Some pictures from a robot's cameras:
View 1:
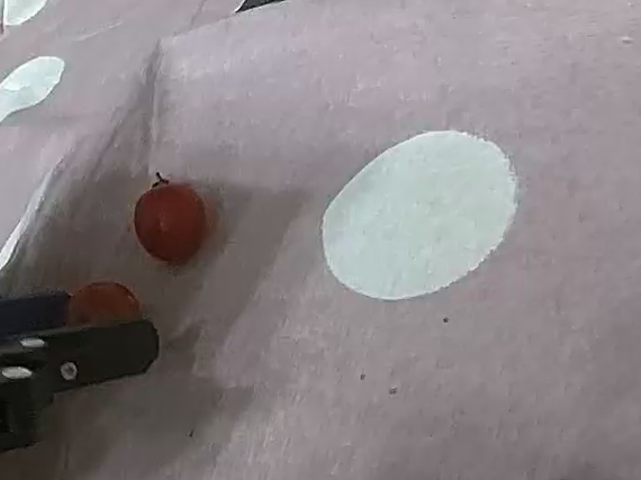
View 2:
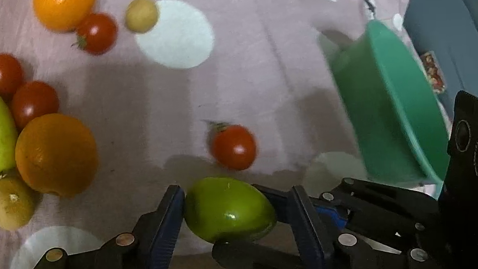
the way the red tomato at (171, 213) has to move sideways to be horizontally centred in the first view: right.
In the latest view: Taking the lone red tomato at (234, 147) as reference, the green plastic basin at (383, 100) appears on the right side in the photo.
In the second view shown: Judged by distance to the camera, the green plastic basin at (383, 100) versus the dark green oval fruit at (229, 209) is farther.
